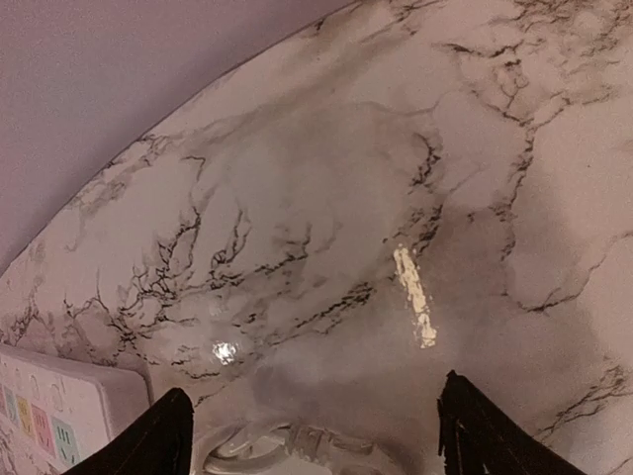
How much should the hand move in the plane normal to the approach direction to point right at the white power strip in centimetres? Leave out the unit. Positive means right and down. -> -13.6, 6.1
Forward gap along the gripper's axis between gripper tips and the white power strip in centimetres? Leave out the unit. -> 2.3
